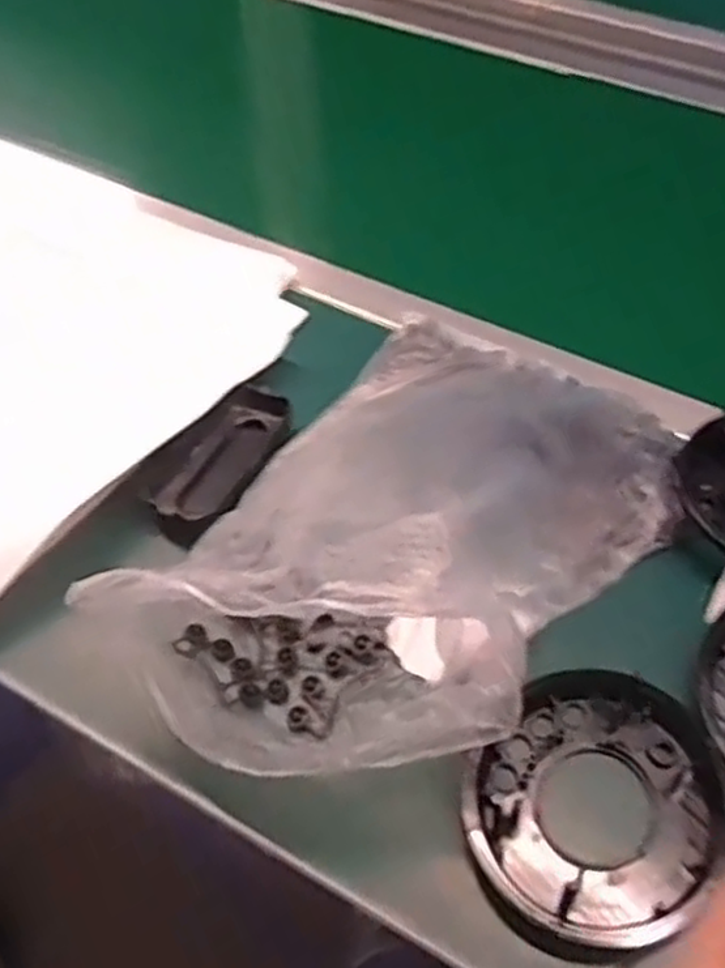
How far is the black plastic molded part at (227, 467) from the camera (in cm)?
59.0
